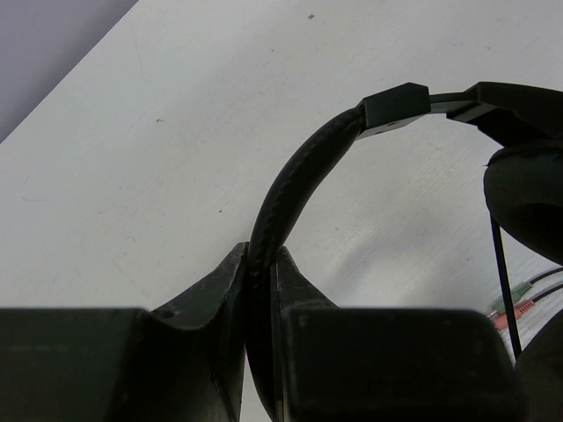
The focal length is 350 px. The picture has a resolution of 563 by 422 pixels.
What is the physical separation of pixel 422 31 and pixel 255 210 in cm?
24.2

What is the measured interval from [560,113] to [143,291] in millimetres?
353

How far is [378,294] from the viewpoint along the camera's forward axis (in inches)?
11.58

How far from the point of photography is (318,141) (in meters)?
0.121

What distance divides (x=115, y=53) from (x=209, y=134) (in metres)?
0.195

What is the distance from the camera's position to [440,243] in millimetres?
290

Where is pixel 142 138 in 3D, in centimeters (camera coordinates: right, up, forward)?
(-15.4, 8.8, 40.1)

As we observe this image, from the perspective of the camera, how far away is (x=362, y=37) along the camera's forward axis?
1.159ft

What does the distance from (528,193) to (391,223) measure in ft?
0.581

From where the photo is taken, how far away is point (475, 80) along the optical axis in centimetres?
31.2

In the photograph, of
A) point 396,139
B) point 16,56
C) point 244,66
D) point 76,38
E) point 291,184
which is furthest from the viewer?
point 76,38

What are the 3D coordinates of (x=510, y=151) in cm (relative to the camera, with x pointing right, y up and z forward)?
(9.3, 2.5, 13.5)

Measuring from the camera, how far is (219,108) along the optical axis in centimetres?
38.1

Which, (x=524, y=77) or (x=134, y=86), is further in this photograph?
(x=134, y=86)

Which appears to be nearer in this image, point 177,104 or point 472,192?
point 472,192

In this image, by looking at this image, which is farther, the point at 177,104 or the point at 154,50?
the point at 154,50

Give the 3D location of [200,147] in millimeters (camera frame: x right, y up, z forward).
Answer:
(-81, 73, 376)

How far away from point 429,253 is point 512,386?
0.281 meters

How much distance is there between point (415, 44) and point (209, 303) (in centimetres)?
35.2

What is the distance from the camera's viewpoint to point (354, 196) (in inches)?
12.56

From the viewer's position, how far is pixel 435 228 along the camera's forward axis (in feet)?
0.964

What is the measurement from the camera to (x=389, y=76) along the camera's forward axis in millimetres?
336

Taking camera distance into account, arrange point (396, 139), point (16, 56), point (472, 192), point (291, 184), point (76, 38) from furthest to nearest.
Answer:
point (76, 38), point (16, 56), point (396, 139), point (472, 192), point (291, 184)
